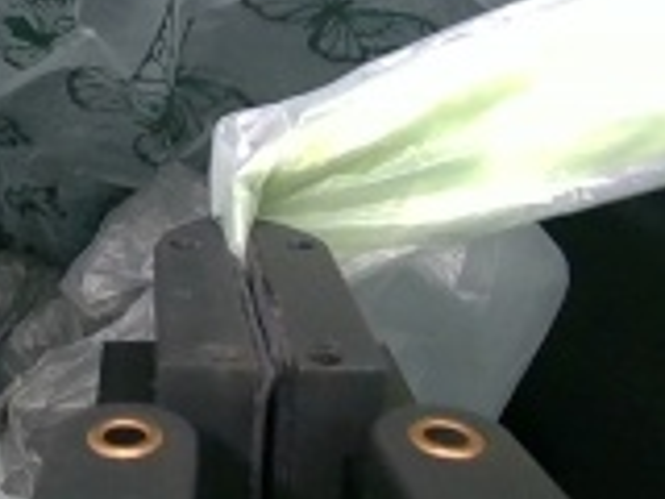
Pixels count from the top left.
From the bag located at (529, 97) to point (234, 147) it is 1.4 inches.
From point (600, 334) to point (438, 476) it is 6.5 inches.
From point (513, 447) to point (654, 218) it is 5.8 inches.
